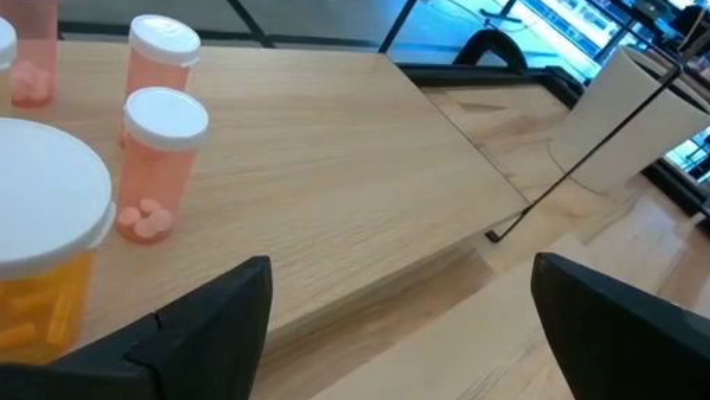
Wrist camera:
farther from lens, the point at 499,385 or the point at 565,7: The point at 565,7
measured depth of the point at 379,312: 28 cm
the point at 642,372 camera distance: 7 cm
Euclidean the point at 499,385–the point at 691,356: 24 cm
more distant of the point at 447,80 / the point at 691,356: The point at 447,80
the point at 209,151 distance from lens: 24 cm
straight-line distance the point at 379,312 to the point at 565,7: 382 cm
